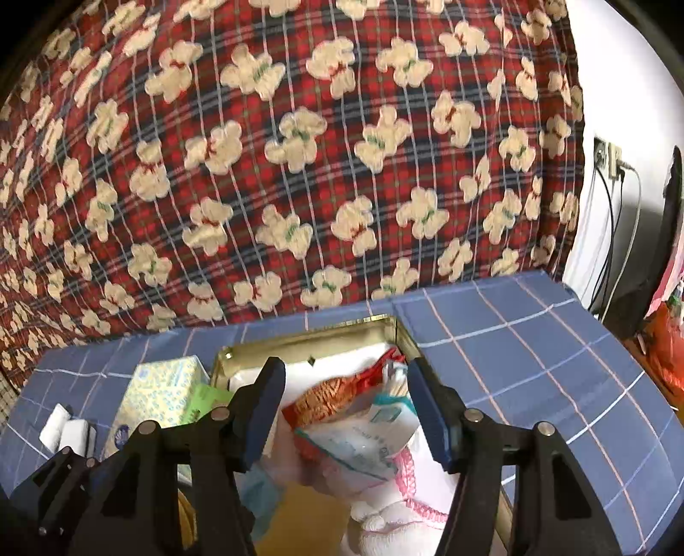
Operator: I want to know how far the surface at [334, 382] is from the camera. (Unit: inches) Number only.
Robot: 8.0
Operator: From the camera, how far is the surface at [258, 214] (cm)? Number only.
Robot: 29.4
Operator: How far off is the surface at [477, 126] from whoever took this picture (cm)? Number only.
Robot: 26.2
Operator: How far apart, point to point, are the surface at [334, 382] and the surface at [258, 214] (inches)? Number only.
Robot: 8.4
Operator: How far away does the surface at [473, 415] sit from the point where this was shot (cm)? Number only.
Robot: 7.2
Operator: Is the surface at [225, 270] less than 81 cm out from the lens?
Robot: Yes.
